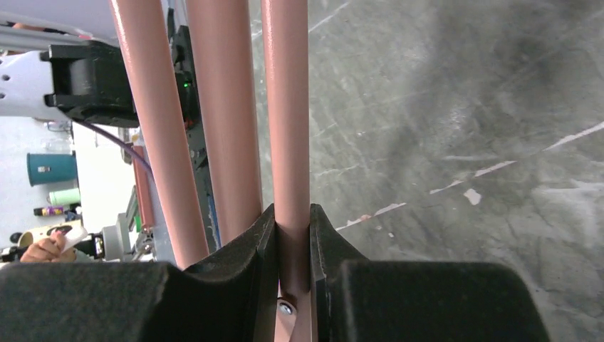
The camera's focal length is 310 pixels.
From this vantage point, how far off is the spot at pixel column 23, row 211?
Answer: about 2161 mm
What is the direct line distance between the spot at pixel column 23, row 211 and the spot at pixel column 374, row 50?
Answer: about 2874 mm
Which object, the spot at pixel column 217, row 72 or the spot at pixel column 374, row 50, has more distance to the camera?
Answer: the spot at pixel column 374, row 50
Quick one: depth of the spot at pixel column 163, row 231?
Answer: about 655 mm
